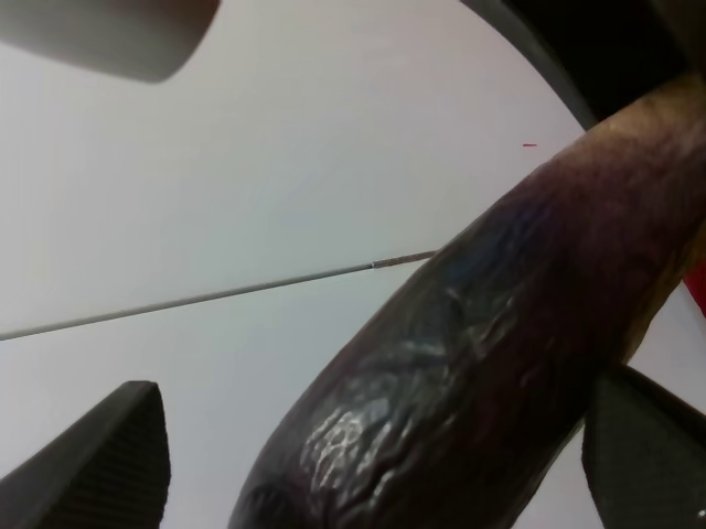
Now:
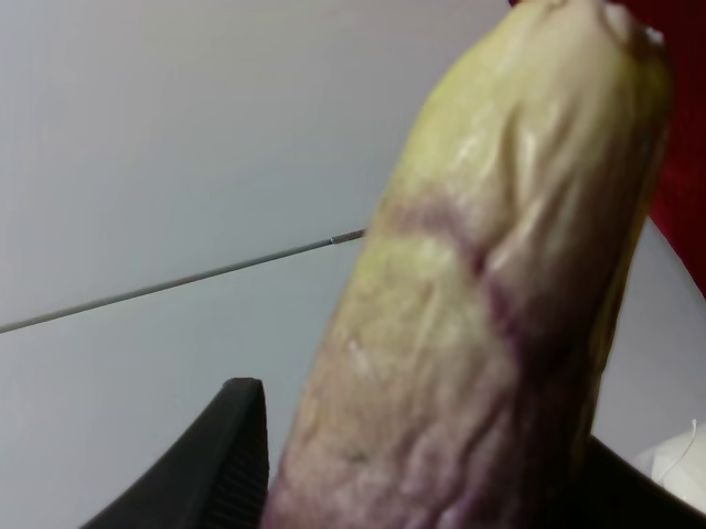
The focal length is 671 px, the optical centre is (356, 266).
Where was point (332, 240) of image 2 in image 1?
[373, 265]
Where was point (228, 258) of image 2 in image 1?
[277, 272]
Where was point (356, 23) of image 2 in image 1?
[408, 61]
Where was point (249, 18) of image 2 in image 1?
[309, 49]
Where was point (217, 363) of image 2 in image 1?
[262, 370]
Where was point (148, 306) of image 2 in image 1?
[201, 312]
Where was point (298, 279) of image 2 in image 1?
[340, 297]
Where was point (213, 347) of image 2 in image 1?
[259, 355]
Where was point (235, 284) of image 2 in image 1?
[282, 298]
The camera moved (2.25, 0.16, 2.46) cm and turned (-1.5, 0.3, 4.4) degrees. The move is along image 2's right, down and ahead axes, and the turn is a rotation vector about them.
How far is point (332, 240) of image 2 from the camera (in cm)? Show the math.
In image 1: (373, 265)
Lens distortion: small
With the camera's turn undone = (373, 265) rotated by (1.5, -0.3, -4.4) degrees = (369, 246)
Shift in x = 369 - 332 = 37 px
Pixels from centre = 369 - 356 = 13 px
Depth = (focal length × move right - pixels from centre × move ahead) / shift = (671 × 2.25 - 13 × 2.46) / 37 = (1509.75 - 31.98) / 37 = 1477.77 / 37 = 39.9 cm
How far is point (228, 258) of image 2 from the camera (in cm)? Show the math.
In image 1: (277, 272)
Lens distortion: small
With the camera's turn undone = (277, 272) rotated by (1.5, -0.3, -4.4) degrees = (273, 261)
Shift in x = 273 - 228 = 45 px
Pixels from centre = 273 - 356 = -83 px
Depth = (focal length × move right - pixels from centre × move ahead) / shift = (671 × 2.25 - (-83) × 2.46) / 45 = (1509.75 - (-204.18)) / 45 = 1713.93 / 45 = 38.1 cm
